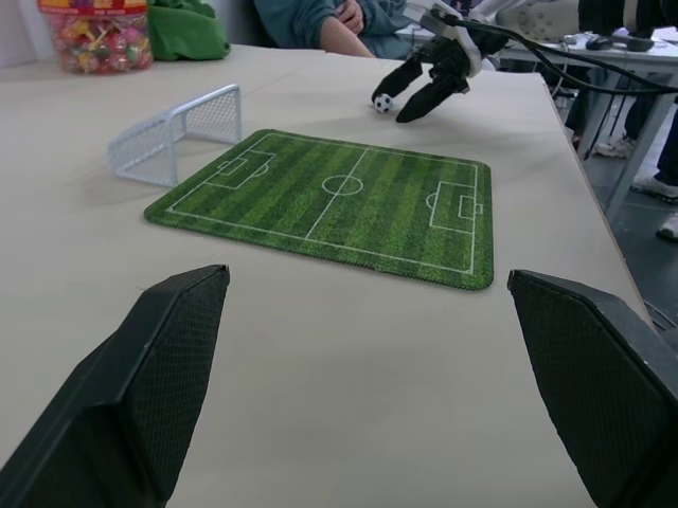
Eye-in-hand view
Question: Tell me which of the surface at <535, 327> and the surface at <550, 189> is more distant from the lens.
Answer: the surface at <550, 189>

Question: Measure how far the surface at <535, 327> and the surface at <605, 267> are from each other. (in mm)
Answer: approx. 219 mm

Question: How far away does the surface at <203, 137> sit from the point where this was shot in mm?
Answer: approx. 418 mm

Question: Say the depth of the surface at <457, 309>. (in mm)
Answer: approx. 226 mm

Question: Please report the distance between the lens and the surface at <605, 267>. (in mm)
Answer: approx. 266 mm

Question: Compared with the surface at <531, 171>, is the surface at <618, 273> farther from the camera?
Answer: nope

